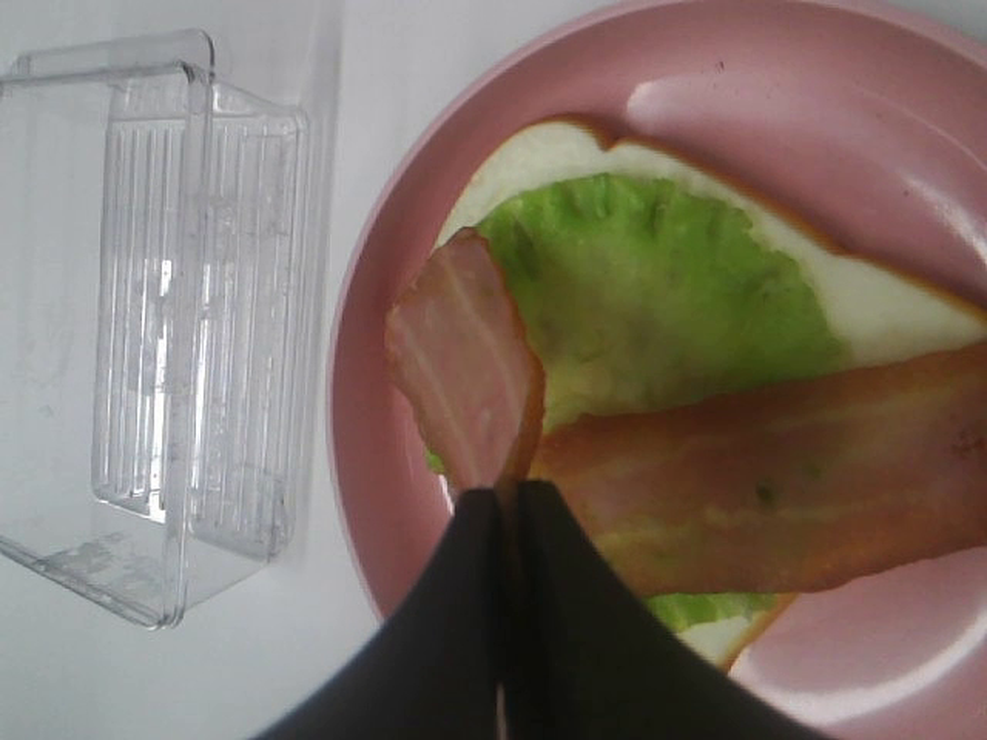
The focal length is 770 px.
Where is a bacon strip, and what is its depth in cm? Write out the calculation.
Position in the image: (807, 484)
Edges: (756, 390), (793, 590)
Size in the image = √((793 - 756)² + (590 - 390)²) = 203 px
Physical size ≈ 4.3 cm
Distance from the camera = focal length × physical size / size in the image = 770 × 4.3 / 203 = 16.3 cm
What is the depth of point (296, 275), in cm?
28.5
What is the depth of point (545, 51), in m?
0.20
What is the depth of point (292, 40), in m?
0.28
